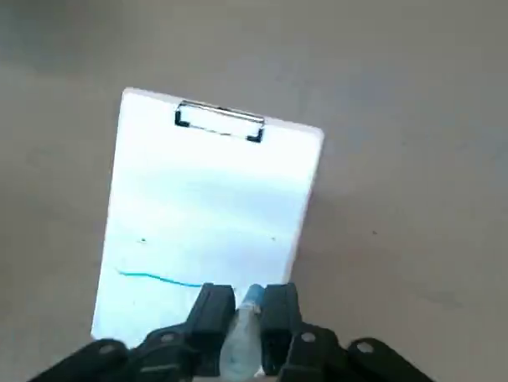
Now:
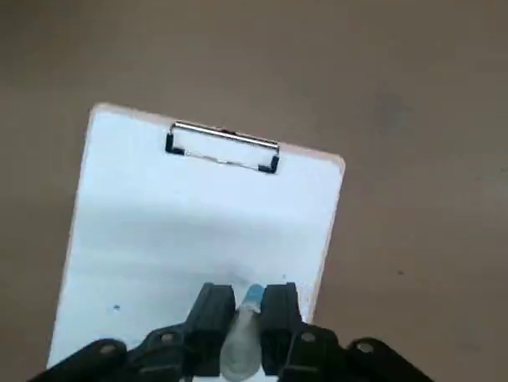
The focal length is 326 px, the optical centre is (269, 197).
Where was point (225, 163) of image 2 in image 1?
[222, 134]
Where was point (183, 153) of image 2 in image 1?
[188, 125]
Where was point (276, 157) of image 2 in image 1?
[261, 129]
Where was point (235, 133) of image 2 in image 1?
[228, 109]
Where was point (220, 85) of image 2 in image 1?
[217, 69]
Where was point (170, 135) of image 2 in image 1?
[178, 111]
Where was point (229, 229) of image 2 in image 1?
[224, 187]
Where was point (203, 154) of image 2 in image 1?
[203, 126]
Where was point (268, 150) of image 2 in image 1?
[255, 123]
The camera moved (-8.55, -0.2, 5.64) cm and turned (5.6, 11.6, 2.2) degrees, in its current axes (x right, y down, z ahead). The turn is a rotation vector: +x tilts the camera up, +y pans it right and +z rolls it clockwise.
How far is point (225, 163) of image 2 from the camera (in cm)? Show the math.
Same point in image 1: (222, 134)
Lens distortion: small
Corrected for the turn = (222, 134) rotated by (-5.6, -11.6, -2.2) degrees = (151, 167)
Shift in x = 151 - 225 = -74 px
Pixels from centre = 151 - 269 = -118 px
Depth = (focal length * move right - pixels from centre * move ahead) / shift = (326 * (-8.55) - (-118) * 5.64) / (-74) = (-2787.3 - (-665.52)) / (-74) = -2121.78 / (-74) = 28.7 cm
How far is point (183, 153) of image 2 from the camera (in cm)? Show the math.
Same point in image 1: (188, 125)
Lens distortion: small
Corrected for the turn = (188, 125) rotated by (-5.6, -11.6, -2.2) degrees = (113, 158)
Shift in x = 113 - 183 = -70 px
Pixels from centre = 113 - 269 = -156 px
Depth = (focal length * move right - pixels from centre * move ahead) / shift = (326 * (-8.55) - (-156) * 5.64) / (-70) = (-2787.3 - (-879.84)) / (-70) = -1907.46 / (-70) = 27.2 cm
